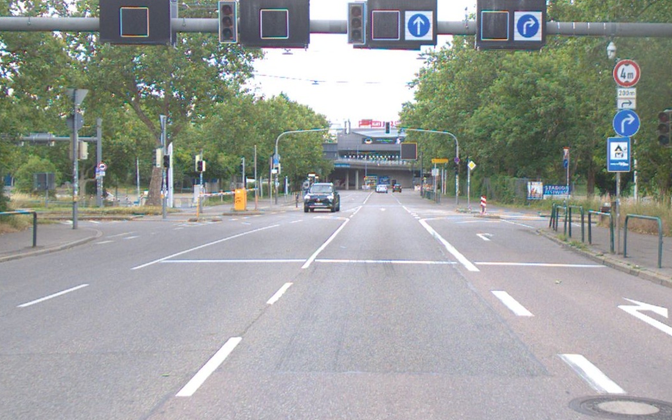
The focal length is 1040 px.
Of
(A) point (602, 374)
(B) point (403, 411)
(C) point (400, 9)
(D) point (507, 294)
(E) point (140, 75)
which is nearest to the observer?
(B) point (403, 411)

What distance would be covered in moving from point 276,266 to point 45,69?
16.8m

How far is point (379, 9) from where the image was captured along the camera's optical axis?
87.1ft

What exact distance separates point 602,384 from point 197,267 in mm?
12820

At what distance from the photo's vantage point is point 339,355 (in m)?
9.53

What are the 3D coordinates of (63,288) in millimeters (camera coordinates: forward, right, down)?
(15991, -4095, 1124)

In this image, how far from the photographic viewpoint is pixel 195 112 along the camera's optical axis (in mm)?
59218

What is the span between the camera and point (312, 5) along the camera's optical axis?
26721mm

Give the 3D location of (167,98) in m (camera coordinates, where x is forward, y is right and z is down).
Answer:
(61.00, -9.79, -6.23)

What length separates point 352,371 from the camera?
8766mm

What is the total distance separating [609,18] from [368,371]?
24750mm

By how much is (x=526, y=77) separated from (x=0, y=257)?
55601 mm

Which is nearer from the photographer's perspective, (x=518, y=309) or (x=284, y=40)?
(x=518, y=309)

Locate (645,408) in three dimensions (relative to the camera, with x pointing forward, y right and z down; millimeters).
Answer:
(7206, 2174, 1328)

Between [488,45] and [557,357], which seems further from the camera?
[488,45]

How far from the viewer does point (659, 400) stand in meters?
7.55

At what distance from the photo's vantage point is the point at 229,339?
34.4 ft

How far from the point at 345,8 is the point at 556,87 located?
152 feet

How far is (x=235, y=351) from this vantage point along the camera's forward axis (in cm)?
965

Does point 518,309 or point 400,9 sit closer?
point 518,309

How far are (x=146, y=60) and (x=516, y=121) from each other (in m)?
29.8

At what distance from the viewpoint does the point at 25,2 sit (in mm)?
33414

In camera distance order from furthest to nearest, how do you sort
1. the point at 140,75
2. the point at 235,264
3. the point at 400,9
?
1. the point at 140,75
2. the point at 400,9
3. the point at 235,264
